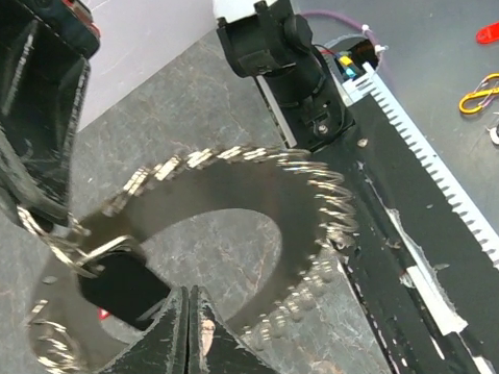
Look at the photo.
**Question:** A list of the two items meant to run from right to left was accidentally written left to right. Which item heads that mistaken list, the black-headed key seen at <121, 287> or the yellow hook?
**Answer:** The black-headed key.

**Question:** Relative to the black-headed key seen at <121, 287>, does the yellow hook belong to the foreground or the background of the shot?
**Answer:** The background.

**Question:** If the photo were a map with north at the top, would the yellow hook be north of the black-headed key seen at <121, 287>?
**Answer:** Yes.

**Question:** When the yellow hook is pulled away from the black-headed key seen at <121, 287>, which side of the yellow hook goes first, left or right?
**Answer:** Right.

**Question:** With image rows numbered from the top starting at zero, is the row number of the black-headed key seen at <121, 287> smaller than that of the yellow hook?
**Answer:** No.

